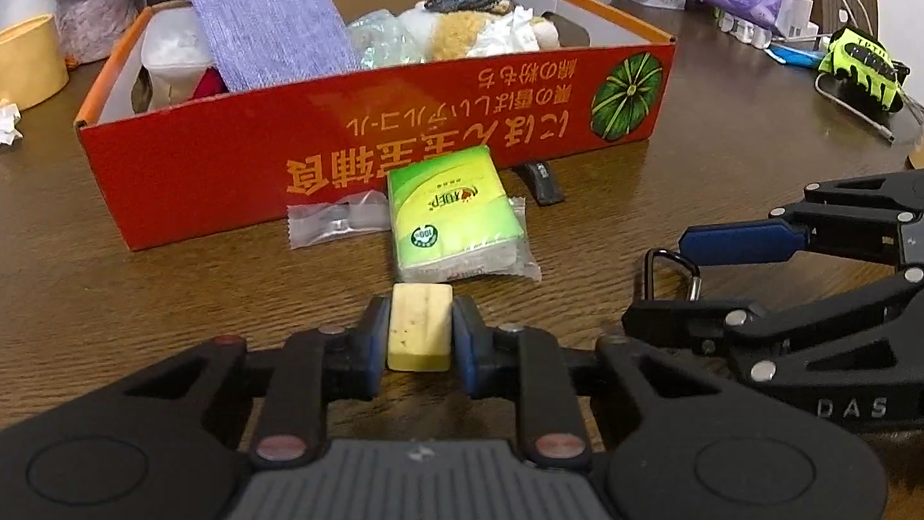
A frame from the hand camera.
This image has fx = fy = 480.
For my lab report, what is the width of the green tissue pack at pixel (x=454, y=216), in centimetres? ~5.2 cm
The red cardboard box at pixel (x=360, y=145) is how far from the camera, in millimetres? ~219 mm
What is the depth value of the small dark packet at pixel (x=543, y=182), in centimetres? ~24.8 cm
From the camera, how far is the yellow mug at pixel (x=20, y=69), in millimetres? ~331 mm
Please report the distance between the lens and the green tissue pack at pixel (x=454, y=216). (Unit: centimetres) ~19.3 cm
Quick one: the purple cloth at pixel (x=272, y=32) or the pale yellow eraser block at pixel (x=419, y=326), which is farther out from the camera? the purple cloth
